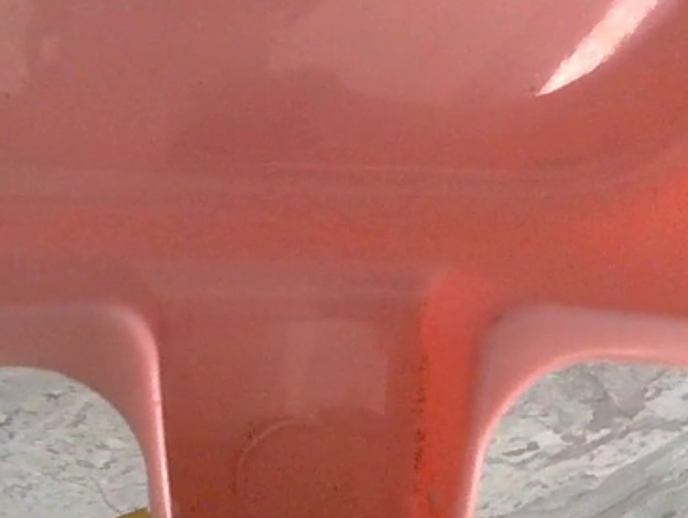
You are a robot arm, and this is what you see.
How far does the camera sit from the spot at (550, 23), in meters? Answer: approx. 0.090 m
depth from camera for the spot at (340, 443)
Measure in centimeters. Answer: approx. 5.9 cm
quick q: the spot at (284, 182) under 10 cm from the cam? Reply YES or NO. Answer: YES
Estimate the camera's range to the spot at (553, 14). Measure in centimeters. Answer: approx. 8.9 cm
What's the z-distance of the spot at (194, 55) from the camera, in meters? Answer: approx. 0.082 m
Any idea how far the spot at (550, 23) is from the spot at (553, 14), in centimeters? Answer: approx. 0.1 cm
